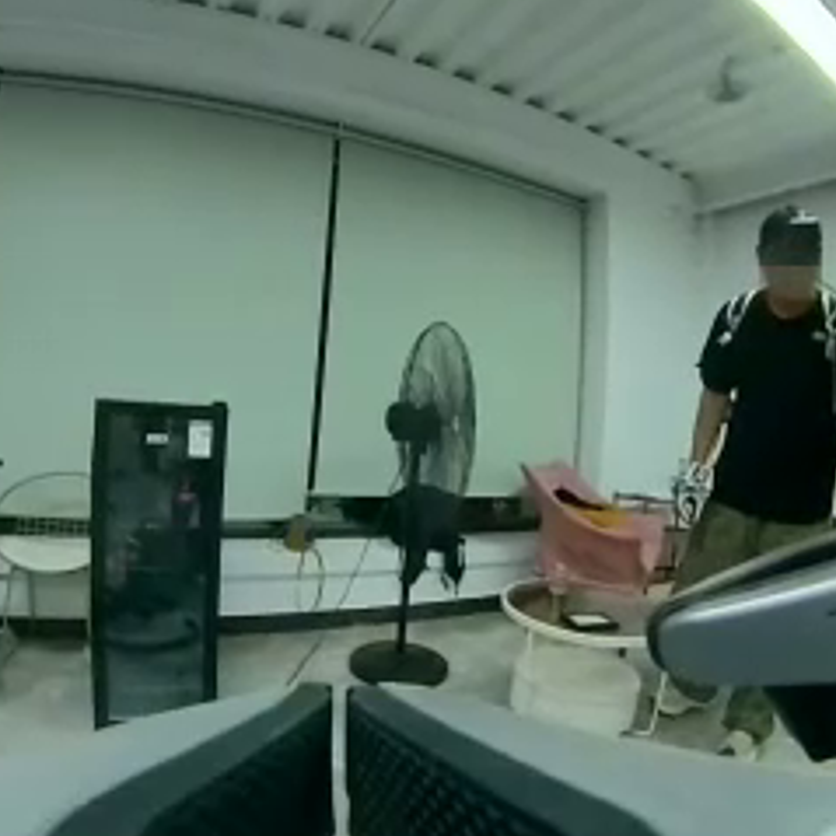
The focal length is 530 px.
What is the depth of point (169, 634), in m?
1.51
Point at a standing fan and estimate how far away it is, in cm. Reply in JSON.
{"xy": [435, 421], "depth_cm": 207.8}
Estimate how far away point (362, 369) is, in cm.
279.5
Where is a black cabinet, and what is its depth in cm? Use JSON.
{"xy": [159, 561], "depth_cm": 149.7}
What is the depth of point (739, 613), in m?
0.13
